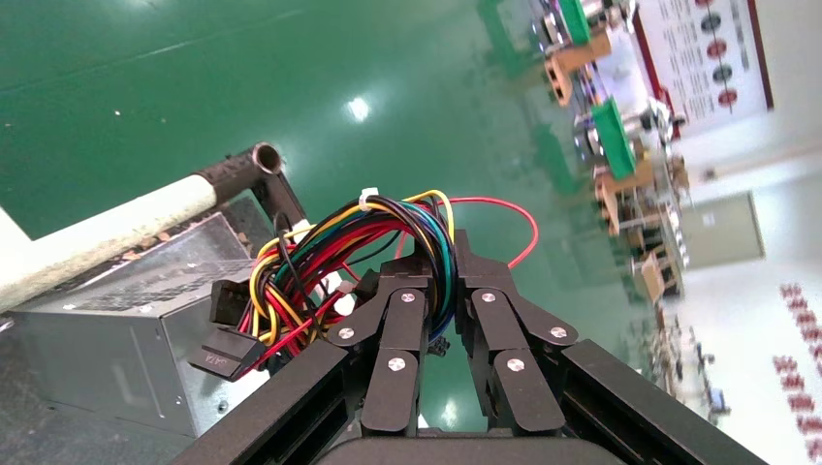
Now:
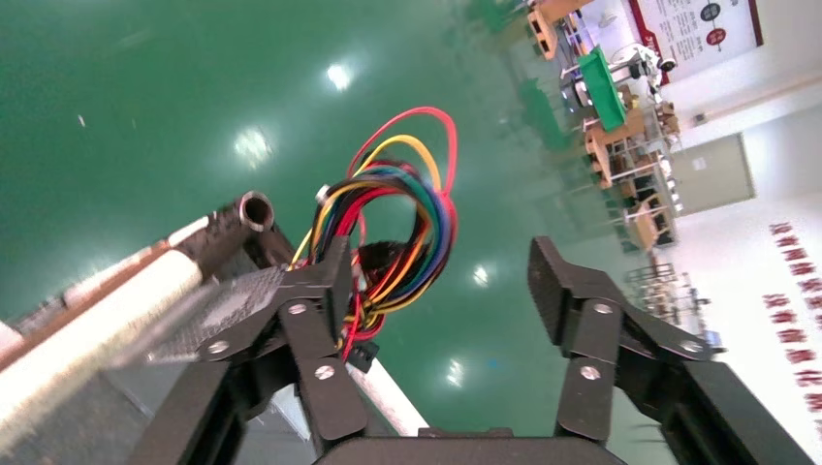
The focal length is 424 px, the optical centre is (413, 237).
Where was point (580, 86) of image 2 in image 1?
[592, 134]
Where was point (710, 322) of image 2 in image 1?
[713, 378]
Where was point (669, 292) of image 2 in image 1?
[674, 345]
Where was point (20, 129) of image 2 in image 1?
[64, 117]
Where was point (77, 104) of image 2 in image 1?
[114, 97]
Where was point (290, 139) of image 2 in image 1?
[305, 153]
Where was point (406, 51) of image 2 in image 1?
[424, 85]
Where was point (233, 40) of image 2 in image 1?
[263, 58]
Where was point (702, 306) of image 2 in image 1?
[706, 362]
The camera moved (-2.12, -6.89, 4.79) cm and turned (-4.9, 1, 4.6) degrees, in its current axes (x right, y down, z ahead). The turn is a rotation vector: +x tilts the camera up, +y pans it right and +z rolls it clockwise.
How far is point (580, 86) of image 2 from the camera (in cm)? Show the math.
In image 1: (592, 134)
Lens distortion: small
Without the rotation = (592, 134) rotated by (4.9, -1, -4.6) degrees = (577, 81)
Parallax in y = 81 - 86 = -5 px, too small to triangulate
Depth ~ 540.3 cm
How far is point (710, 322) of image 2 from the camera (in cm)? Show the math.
In image 1: (713, 378)
Lens distortion: small
Without the rotation = (713, 378) rotated by (4.9, -1, -4.6) degrees = (704, 314)
Parallax in y = 314 - 322 = -8 px, too small to triangulate
Depth ~ 673.6 cm
